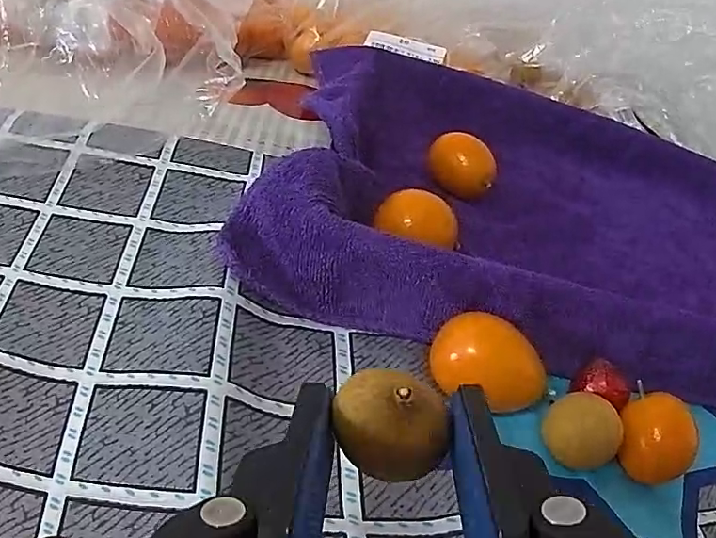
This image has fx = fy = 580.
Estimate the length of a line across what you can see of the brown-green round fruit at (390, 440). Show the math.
Real size ≈ 2.3 cm
Endpoints: (390, 368), (390, 481)
Apparent size = 481 - 368 = 113 px
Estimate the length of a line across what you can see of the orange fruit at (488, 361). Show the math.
Real size ≈ 4.2 cm
Endpoints: (433, 340), (547, 384)
Apparent size = √((547 - 433)² + (384 - 340)²) = 122 px
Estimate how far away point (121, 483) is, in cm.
13.4
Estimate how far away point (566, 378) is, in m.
0.21
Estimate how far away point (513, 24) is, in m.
0.42
